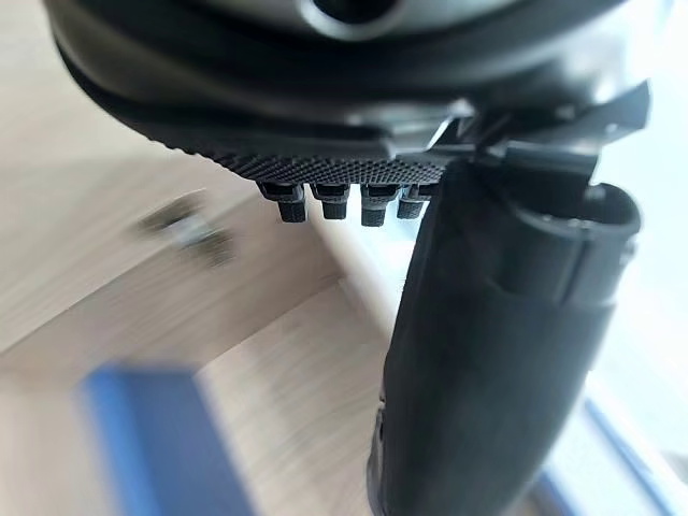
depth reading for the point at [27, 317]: 24.8 centimeters
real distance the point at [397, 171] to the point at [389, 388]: 4.5 centimeters
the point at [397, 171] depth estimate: 6.6 centimeters
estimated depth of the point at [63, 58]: 4.7 centimeters
